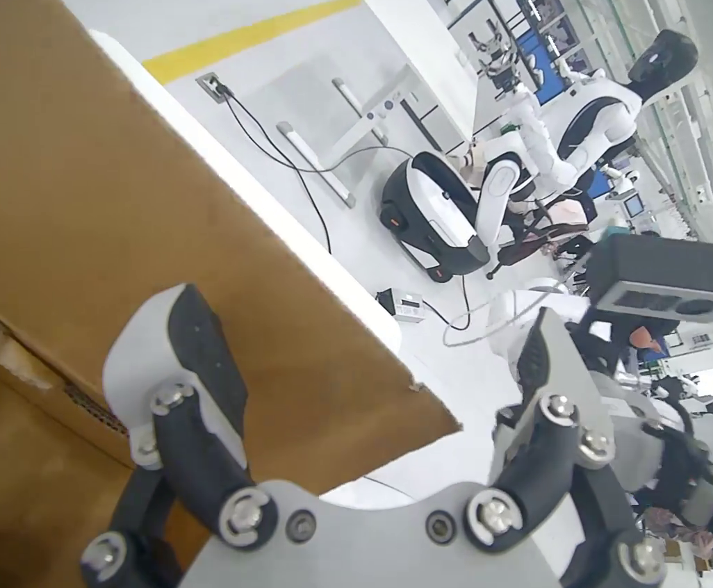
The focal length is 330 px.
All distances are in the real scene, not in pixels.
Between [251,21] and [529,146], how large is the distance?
1524mm

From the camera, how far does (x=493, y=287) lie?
2.624 meters

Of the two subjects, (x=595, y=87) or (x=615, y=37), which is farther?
(x=615, y=37)

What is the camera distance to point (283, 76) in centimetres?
167.9

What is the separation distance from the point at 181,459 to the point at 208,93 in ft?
5.199

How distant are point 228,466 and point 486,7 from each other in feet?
9.272

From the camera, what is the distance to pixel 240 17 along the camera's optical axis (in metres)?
1.602

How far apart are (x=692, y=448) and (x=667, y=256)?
0.317ft

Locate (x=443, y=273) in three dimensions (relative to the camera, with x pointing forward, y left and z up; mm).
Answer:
(1907, -509, 120)

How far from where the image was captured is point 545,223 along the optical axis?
2.202m

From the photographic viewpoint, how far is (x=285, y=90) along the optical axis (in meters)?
1.644

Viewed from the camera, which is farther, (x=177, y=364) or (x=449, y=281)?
(x=449, y=281)

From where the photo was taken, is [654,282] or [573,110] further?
[573,110]

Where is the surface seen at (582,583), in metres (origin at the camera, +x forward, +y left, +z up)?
(0.058, -0.043, -0.056)

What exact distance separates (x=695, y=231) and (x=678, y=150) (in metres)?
1.425

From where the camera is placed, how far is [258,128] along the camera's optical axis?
141.0cm

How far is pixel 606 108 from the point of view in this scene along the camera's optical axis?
46.98 inches

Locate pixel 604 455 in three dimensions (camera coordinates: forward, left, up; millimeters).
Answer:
(74, -59, -39)

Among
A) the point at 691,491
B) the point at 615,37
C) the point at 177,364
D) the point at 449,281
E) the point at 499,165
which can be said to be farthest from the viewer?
the point at 615,37

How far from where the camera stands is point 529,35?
3856mm

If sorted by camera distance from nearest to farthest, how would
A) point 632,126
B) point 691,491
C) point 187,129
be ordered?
point 691,491, point 187,129, point 632,126

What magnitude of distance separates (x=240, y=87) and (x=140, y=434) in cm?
171.8

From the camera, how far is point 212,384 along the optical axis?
9.1 centimetres
